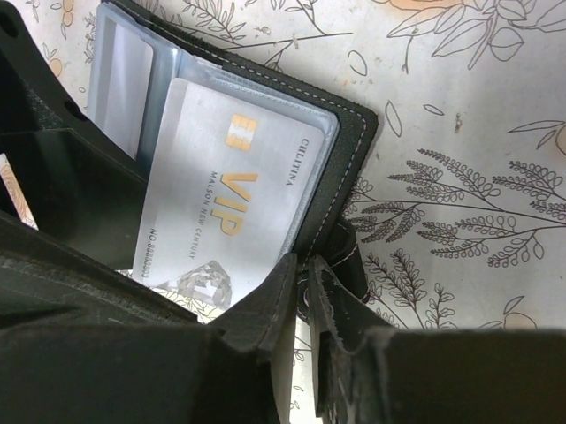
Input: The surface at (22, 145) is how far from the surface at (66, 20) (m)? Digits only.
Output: 0.121
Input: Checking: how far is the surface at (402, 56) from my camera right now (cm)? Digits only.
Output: 13.0
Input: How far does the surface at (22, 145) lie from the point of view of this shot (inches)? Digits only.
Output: 5.5
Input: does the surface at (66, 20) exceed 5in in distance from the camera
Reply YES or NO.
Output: YES
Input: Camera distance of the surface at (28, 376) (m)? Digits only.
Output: 0.032
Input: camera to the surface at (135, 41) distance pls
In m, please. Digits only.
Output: 0.173
